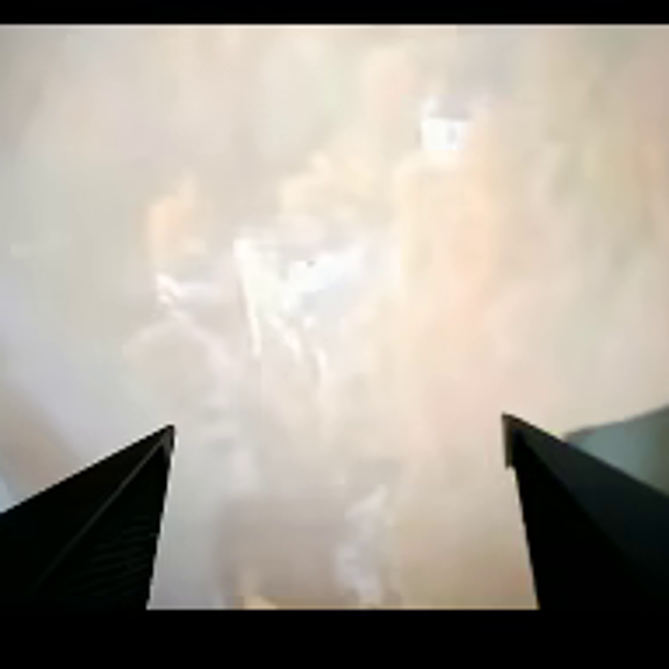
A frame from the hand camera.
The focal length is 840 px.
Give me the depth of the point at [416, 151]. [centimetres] 31.7 centimetres.
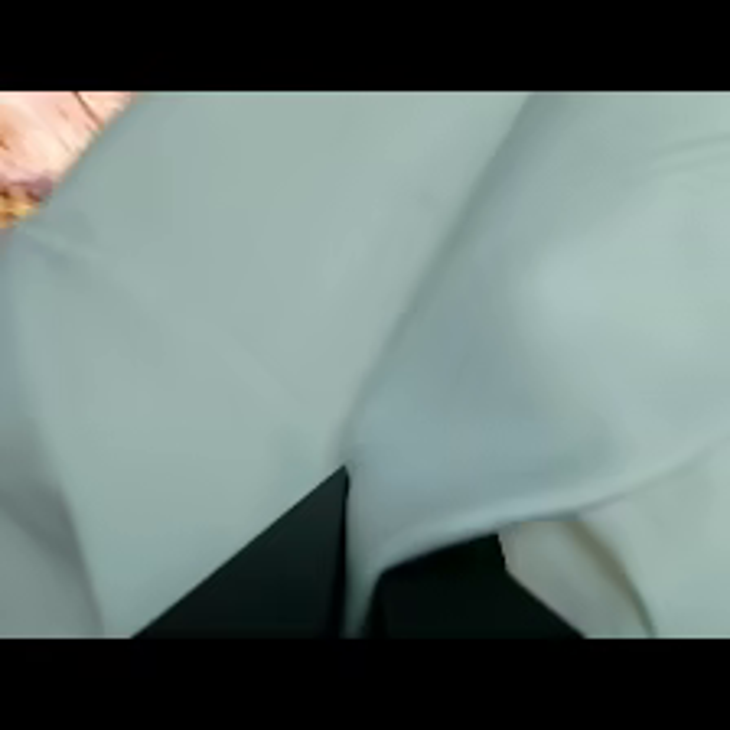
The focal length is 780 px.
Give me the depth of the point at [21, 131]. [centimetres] 25.4 centimetres.
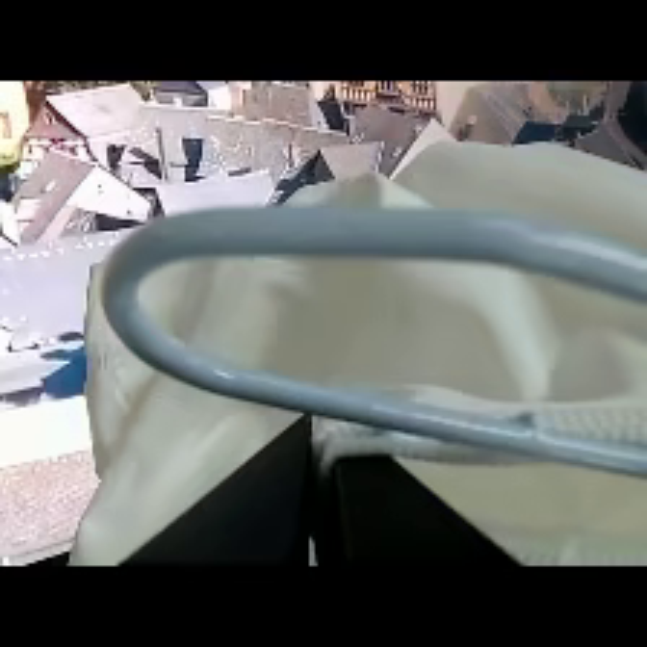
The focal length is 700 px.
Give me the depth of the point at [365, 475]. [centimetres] 8.6 centimetres.
